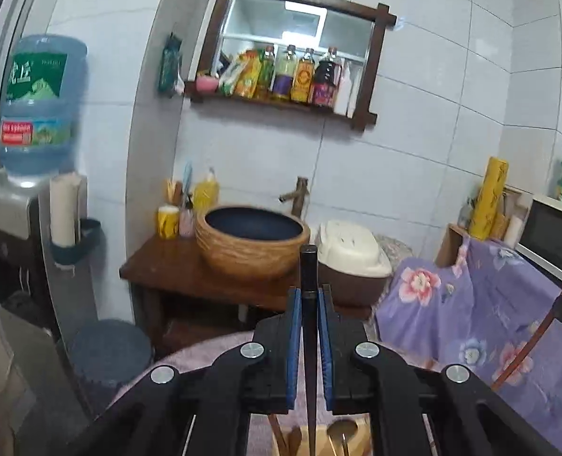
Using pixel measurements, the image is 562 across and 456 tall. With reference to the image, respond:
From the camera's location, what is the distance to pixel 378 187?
1.185 m

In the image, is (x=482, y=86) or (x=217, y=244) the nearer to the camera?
(x=217, y=244)

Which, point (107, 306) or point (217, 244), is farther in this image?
point (107, 306)

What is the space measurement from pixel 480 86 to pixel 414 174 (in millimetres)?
579

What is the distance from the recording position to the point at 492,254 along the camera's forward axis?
0.893m

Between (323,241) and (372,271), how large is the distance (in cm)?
16.2

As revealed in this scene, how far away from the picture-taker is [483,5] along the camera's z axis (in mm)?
848

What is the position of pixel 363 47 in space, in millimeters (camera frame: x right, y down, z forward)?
(324, -747, 998)

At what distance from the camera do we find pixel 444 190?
1185 mm

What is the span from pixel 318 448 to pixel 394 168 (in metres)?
1.114

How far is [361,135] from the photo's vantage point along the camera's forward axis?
1115mm

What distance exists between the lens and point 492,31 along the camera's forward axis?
0.897 meters

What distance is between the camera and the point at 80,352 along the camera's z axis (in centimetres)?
71.2

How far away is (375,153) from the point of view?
1137mm

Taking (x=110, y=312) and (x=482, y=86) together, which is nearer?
(x=110, y=312)

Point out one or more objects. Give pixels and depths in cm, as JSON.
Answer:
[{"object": "metal spoon", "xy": [342, 431], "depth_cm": 27.5}, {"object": "black chopstick", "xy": [309, 277], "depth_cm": 11.9}]

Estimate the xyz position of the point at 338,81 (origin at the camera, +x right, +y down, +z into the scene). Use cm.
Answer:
(20.2, -54.2, 96.4)

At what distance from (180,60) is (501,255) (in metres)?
1.337
